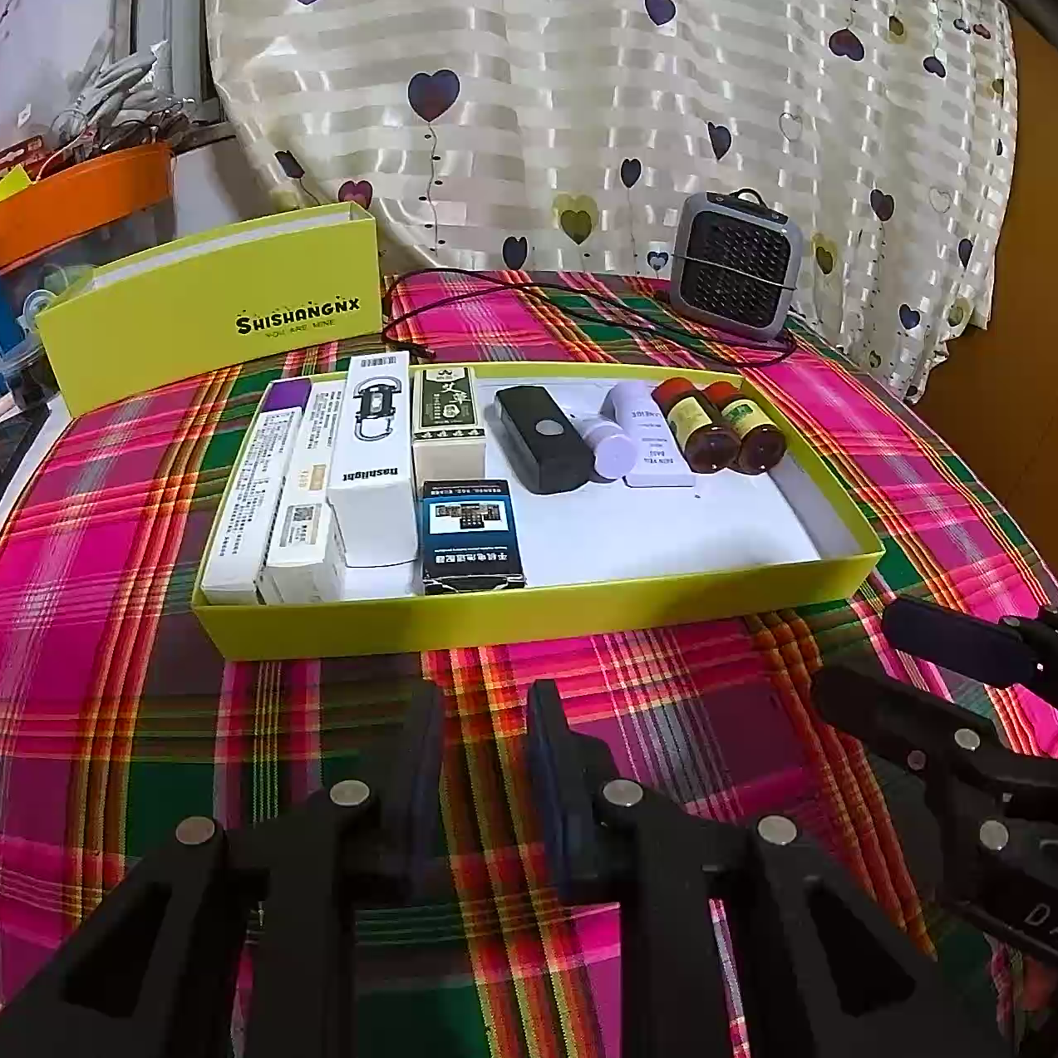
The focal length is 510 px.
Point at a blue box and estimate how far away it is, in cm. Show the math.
Location: (470, 534)
Opposite edges: (422, 537), (515, 532)
Span in the image = sqrt((515 - 422)^2 + (537 - 532)^2) = 93 px
True span ≈ 3.5 cm
Depth = focal length * true span / span in the image = 510 * 3.5 / 93 = 19.2 cm
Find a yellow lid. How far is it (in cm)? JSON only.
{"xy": [216, 309], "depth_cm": 30.1}
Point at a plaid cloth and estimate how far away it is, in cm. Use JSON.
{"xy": [75, 559], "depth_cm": 20.5}
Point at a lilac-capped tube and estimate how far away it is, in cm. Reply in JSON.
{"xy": [659, 449], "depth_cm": 24.5}
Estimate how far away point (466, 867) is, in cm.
13.2
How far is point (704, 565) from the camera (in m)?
0.211
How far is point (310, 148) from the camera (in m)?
0.413
